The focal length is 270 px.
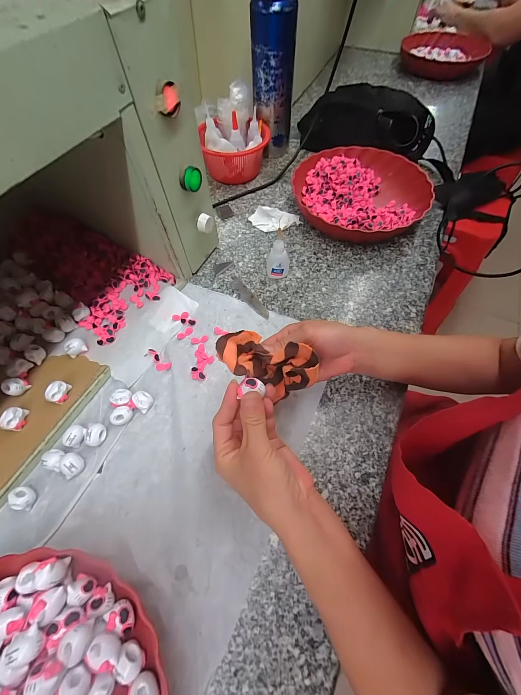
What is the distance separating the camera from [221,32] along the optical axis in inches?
25.94

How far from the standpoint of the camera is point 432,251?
48.1 cm

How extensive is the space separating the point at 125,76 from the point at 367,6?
108.2cm

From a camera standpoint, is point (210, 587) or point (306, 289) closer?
point (210, 587)

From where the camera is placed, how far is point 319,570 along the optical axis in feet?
0.694

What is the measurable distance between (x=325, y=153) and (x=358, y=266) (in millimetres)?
270

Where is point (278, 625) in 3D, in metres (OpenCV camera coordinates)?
(0.017, 0.260, 0.255)

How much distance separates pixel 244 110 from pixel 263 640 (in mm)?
789

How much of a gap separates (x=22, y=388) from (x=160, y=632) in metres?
0.307

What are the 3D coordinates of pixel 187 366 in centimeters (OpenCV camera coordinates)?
(-10.1, 2.6, 37.9)

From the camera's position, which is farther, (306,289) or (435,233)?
(435,233)

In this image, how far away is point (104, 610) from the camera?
0.245 meters

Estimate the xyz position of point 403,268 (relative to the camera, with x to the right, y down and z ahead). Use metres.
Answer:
(0.242, -0.134, 0.464)

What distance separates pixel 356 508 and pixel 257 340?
21.5cm

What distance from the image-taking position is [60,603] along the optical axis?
0.775 feet

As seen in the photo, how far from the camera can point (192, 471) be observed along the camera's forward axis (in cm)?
31.0

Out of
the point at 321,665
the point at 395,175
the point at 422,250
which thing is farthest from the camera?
the point at 395,175

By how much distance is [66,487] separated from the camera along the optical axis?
31.1cm

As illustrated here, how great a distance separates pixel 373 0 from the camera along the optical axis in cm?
81.8

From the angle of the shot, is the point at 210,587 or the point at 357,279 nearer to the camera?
the point at 210,587

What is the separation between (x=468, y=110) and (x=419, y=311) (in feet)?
2.354

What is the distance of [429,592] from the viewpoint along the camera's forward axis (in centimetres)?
22.8

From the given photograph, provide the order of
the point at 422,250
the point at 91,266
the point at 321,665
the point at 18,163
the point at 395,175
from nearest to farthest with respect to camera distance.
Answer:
the point at 18,163
the point at 321,665
the point at 91,266
the point at 422,250
the point at 395,175
